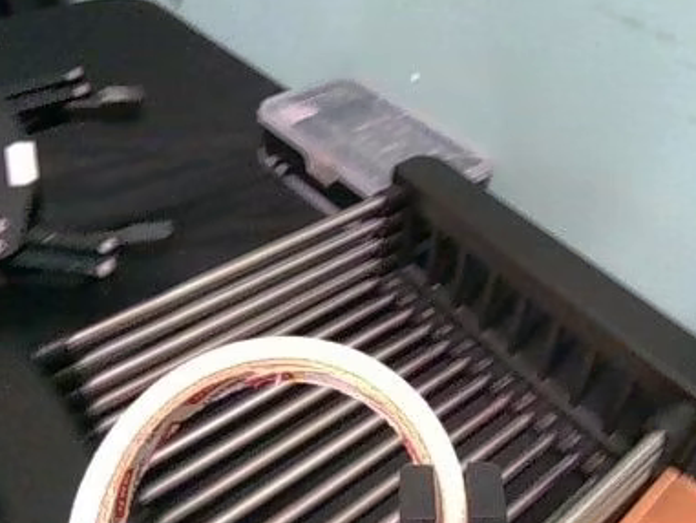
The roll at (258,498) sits 13.3 inches from the camera.
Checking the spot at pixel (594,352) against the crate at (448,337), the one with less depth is the spot at pixel (594,352).
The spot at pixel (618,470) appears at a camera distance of 10.8 inches.
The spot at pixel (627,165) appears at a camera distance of 16.1 inches.
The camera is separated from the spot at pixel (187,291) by 14.0 inches.
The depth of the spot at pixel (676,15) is 13.7 inches.
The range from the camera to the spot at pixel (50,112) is 14.2 inches.
